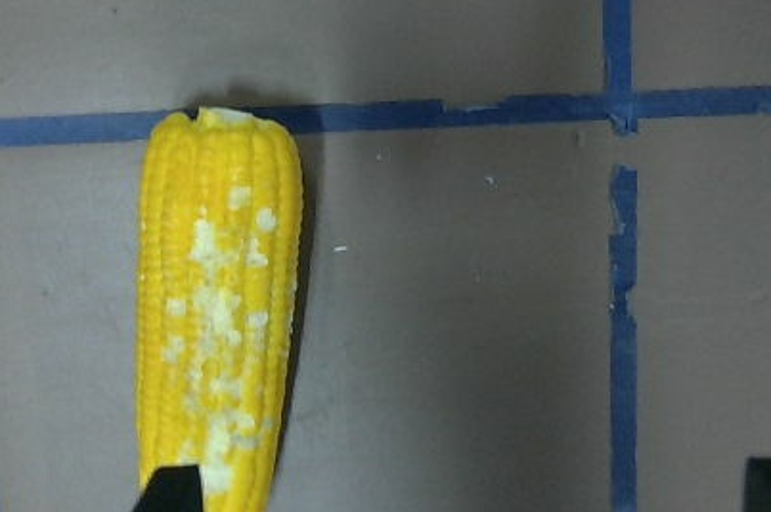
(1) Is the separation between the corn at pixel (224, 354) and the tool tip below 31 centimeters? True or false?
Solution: true
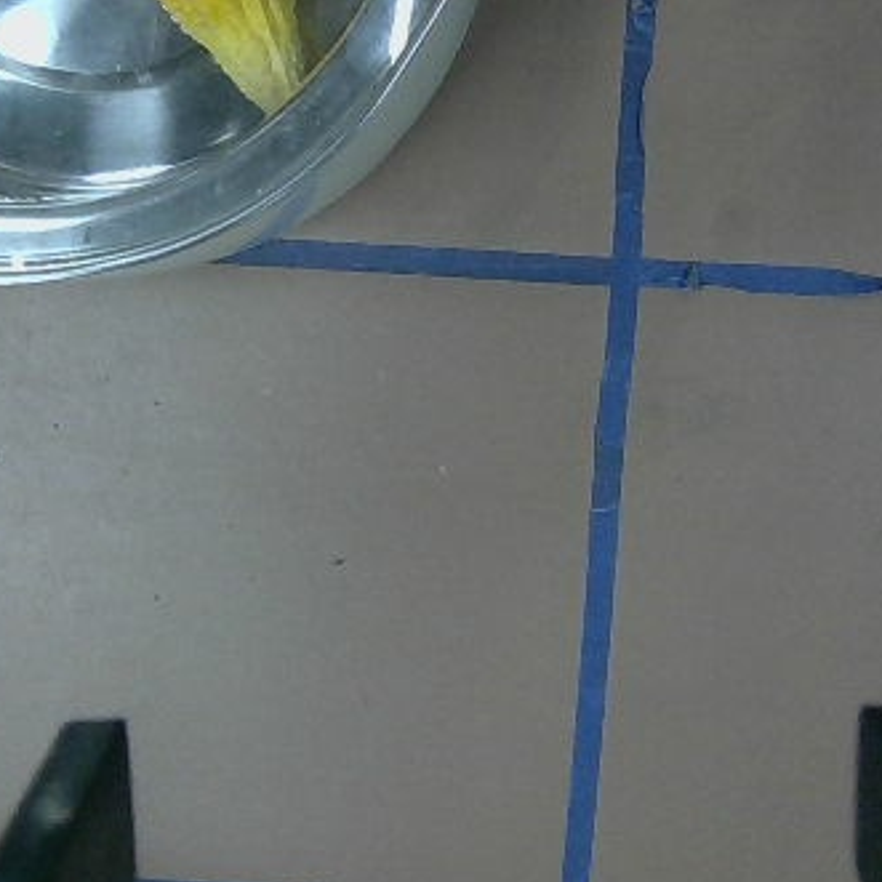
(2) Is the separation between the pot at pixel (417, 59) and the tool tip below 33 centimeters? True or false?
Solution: true
